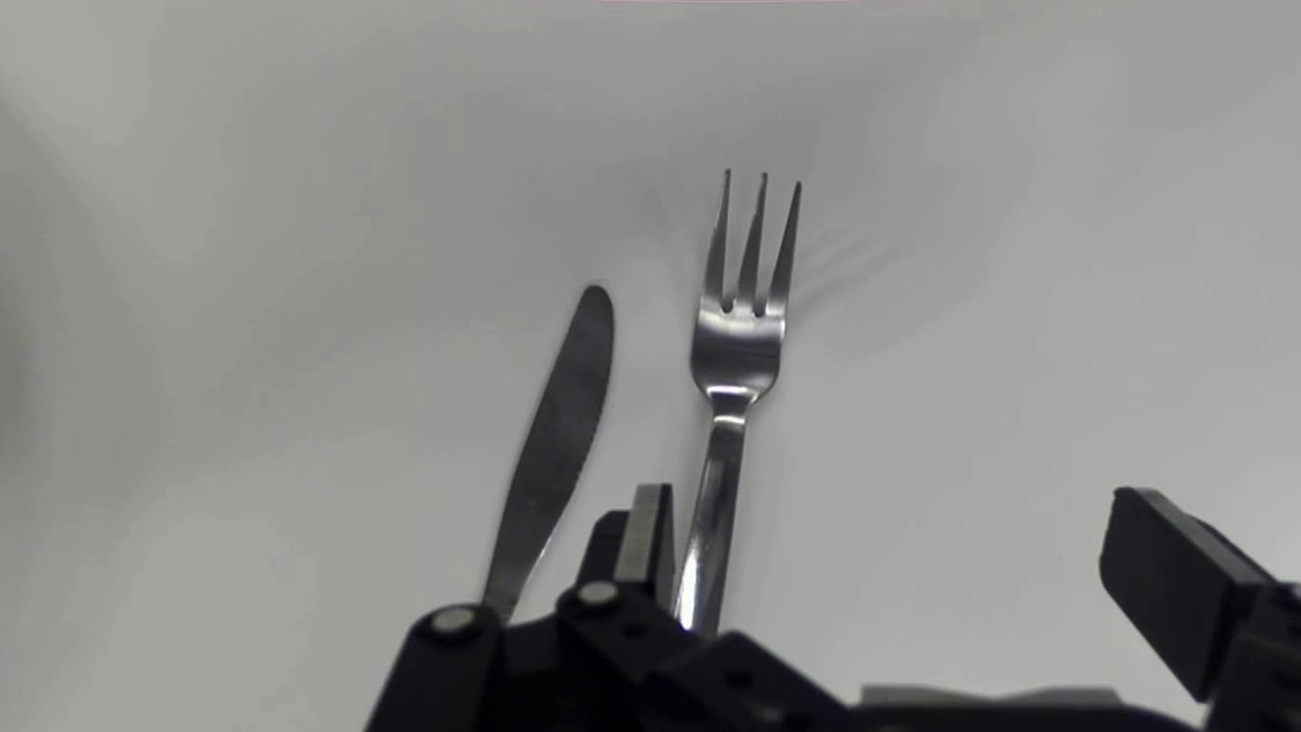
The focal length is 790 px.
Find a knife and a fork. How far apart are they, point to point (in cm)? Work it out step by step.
Knife: at (568, 412), depth ≈ 21.9 cm
Fork: at (737, 320), depth ≈ 22.1 cm
Offset in the image plane ≈ 5.3 cm
Depth offset = 22.1 − 21.9 = 0.2 cm
Distance = √(offset in the image plane² + depth offset²) = √(5.3² + 0.2²) = 5.3 cm
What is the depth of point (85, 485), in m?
0.213
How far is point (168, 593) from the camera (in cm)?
21.5
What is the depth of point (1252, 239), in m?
0.230
